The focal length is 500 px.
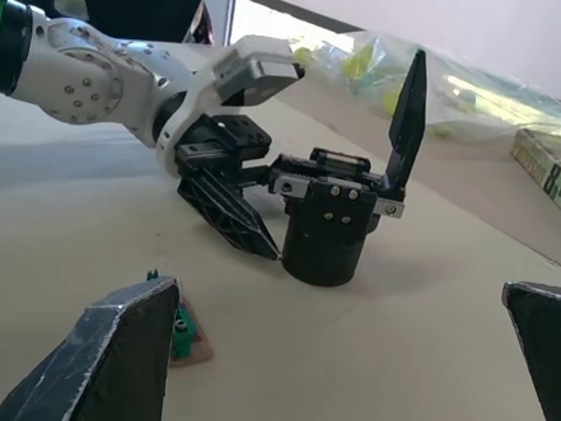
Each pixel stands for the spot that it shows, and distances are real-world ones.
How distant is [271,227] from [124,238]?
96 millimetres

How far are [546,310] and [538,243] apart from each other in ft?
1.216

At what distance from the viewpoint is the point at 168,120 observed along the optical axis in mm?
341

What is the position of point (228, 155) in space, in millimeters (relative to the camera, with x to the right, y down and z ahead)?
(-32, -35, 327)

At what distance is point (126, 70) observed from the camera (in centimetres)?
34.0

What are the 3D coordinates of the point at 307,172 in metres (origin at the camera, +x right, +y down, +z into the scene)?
(0.016, -0.022, 0.288)

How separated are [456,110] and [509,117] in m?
0.074

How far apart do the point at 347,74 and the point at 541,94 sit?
28.7 cm

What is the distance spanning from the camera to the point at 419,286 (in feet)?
1.035

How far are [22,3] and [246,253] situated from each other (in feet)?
0.660

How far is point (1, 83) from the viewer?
0.315 meters

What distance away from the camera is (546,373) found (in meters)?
0.085

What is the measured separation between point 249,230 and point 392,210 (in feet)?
0.281

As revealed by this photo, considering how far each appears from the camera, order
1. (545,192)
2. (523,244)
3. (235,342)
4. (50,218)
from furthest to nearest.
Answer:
(545,192)
(523,244)
(50,218)
(235,342)

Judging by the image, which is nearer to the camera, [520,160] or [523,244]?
[523,244]

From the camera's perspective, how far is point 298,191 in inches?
10.99

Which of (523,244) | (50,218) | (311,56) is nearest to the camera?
(50,218)

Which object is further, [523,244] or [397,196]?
[523,244]

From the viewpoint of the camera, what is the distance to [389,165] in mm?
285

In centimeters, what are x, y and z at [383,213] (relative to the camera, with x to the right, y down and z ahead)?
(6.1, 0.2, 28.8)

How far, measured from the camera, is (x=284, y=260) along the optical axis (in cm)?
30.4

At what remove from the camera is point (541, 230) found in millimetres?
436

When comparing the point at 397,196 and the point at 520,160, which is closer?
the point at 397,196
